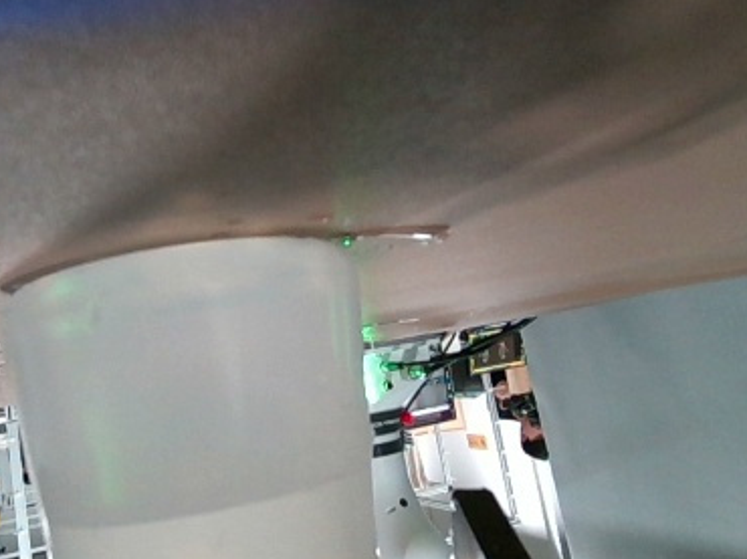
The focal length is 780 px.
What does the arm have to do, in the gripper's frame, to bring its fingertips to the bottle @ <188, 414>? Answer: left 0.2 centimetres; up 3.3 centimetres; back 3.9 centimetres
